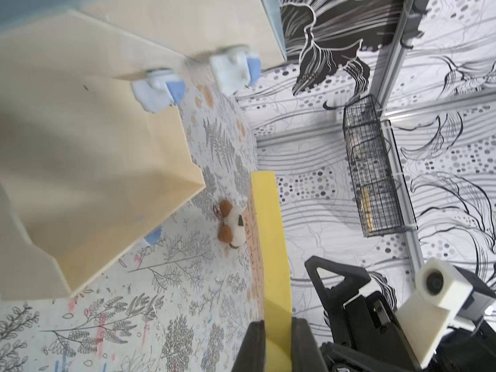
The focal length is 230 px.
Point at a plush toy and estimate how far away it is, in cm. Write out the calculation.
Location: (228, 212)
Opposite edges: (227, 200), (231, 246)
Span in pixels = sqrt((231 - 227)**2 + (246 - 200)**2) = 46 px
Real span ~ 8.2 cm
Distance from the camera = focal length * real span / span in pixels = 230 * 8.2 / 46 = 41.0 cm
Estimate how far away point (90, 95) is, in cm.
18.6
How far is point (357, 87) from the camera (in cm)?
67.3
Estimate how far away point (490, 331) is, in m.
0.226
